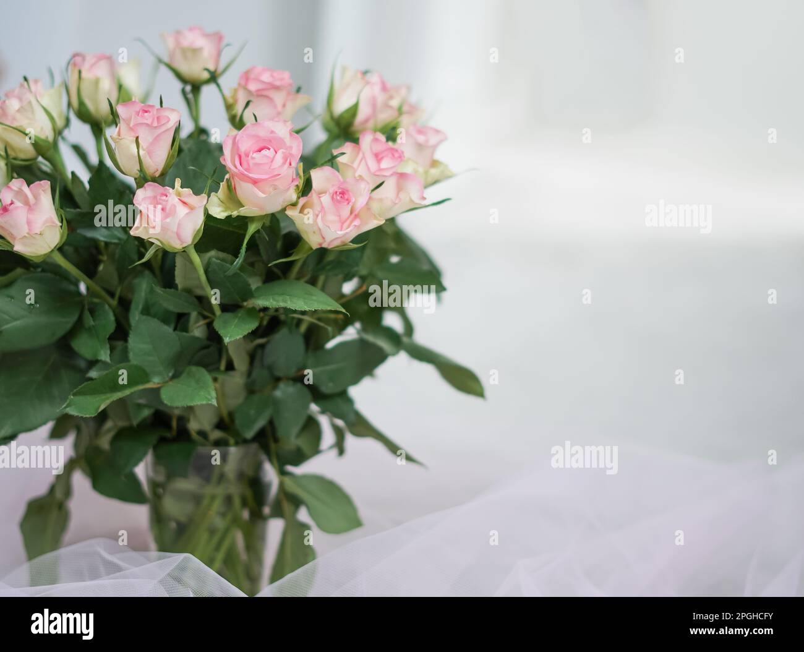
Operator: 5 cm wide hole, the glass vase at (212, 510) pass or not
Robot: no
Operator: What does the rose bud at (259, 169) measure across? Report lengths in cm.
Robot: roughly 4.7 cm
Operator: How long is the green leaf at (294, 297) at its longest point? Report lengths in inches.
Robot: It measures roughly 2.1 in.
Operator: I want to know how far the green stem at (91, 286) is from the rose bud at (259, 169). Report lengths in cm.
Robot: It comes to 15.3 cm.
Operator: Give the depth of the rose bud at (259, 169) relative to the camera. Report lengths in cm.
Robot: 62.9 cm.
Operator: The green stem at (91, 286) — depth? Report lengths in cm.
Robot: About 70.9 cm from the camera.
